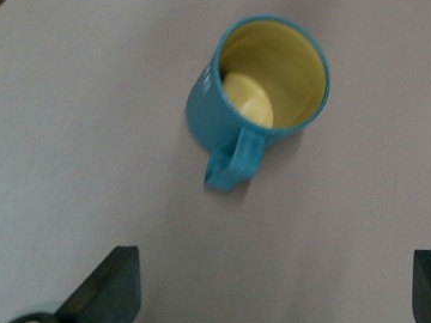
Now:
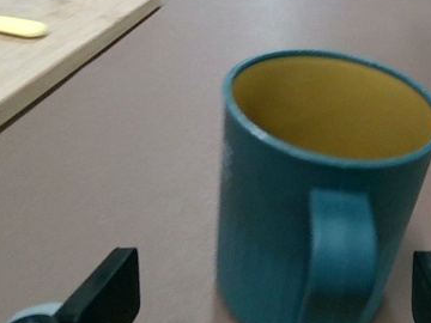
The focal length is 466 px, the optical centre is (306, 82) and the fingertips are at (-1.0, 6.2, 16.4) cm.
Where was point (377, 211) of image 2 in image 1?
[268, 143]
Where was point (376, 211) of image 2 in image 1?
[267, 143]
